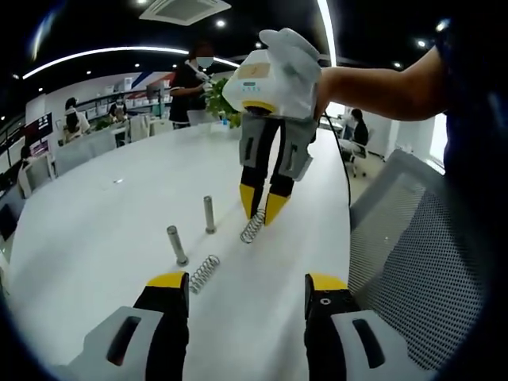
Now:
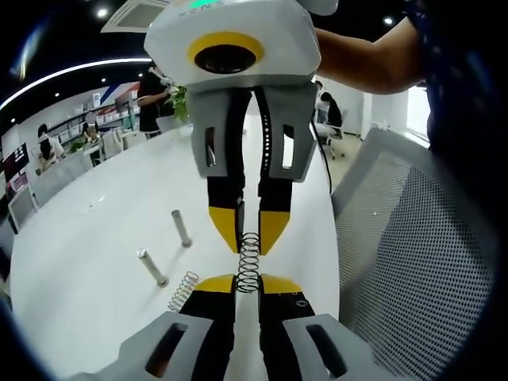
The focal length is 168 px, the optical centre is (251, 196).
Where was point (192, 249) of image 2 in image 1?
[215, 236]
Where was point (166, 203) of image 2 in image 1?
[193, 190]
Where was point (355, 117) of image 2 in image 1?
[381, 138]
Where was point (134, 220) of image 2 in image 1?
[160, 201]
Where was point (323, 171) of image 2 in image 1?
[343, 184]
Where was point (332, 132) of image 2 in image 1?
[357, 149]
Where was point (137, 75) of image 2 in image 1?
[171, 66]
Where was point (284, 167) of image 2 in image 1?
moved
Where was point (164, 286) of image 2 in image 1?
[184, 266]
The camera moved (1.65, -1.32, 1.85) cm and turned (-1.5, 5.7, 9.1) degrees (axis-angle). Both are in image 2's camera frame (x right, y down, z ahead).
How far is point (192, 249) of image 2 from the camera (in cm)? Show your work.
Match in image 1: (215, 236)
Lens distortion: too large to triangulate
Depth by eye: about 21.5 cm
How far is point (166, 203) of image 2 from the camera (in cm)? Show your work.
Match in image 1: (193, 190)
Lens distortion: too large to triangulate
Depth by eye: about 31.5 cm
